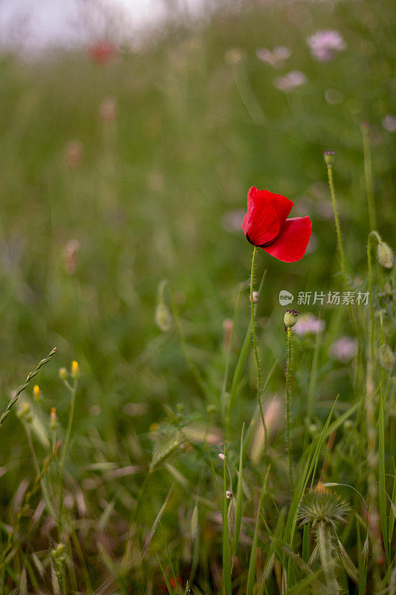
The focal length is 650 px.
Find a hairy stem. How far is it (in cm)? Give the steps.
Location: (255, 349)
Opposite edges: (253, 248), (265, 457)
Size in pixels = sqrt((265 - 253)^2 + (457 - 248)^2) = 209 px
True size: about 16.4 cm
Distance = focal length * true size / size in pixels = 650 * 16.4 / 209 = 51.0 cm
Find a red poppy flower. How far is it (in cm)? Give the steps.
Location: (276, 226)
Opposite edges: (247, 193), (302, 256)
Size in pixels = sqrt((302 - 247)^2 + (256 - 193)^2) = 84 px
True size: about 6.4 cm
Distance = focal length * true size / size in pixels = 650 * 6.4 / 84 = 49.5 cm
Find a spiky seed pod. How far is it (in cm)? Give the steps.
Location: (322, 508)
Opposite edges: (300, 507), (348, 509)
Size in pixels = sqrt((348 - 300)^2 + (509 - 507)^2) = 48 px
True size: about 3.6 cm
Distance = focal length * true size / size in pixels = 650 * 3.6 / 48 = 48.8 cm
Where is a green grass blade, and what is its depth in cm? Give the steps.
Location: (382, 480)
Opposite edges: (380, 395), (388, 563)
Size in pixels = sqrt((388 - 380)^2 + (563 - 395)^2) = 168 px
True size: about 13.3 cm
Distance = focal length * true size / size in pixels = 650 * 13.3 / 168 = 51.5 cm
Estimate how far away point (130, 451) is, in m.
0.76
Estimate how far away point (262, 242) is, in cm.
51.2
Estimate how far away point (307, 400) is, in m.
0.68
